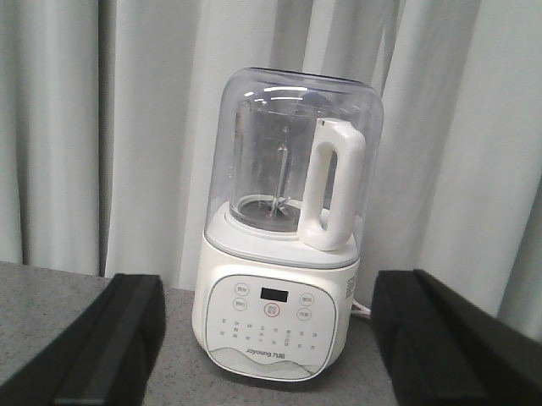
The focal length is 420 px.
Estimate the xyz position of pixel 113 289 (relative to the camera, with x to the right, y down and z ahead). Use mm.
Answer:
(-37, 24, 99)

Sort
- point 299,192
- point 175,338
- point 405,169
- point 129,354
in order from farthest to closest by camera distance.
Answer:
1. point 405,169
2. point 175,338
3. point 299,192
4. point 129,354

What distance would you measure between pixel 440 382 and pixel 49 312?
644mm

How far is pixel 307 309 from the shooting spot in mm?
470

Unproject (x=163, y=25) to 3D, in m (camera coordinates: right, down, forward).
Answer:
(-0.152, -0.226, 0.587)

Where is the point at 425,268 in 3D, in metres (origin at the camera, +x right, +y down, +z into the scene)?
(0.241, 0.127, 0.667)

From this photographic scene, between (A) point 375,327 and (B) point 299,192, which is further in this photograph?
(B) point 299,192

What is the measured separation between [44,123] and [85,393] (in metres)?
0.683

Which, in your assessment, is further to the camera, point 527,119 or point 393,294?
point 527,119

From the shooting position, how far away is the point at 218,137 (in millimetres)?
526

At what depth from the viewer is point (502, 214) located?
24.40 inches

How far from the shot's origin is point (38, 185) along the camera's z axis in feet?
2.256

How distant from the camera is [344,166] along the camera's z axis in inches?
17.95

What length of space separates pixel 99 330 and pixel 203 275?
1.398 feet

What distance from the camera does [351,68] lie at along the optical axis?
0.605m

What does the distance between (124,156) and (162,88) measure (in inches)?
4.60

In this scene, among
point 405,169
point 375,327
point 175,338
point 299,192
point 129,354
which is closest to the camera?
point 129,354

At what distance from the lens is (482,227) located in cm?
63.4

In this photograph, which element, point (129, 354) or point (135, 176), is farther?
point (135, 176)

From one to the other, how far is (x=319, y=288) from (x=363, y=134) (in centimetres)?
17.7

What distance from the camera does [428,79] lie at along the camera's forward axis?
23.17 inches

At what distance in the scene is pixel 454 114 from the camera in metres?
0.618

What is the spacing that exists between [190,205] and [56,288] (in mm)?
244
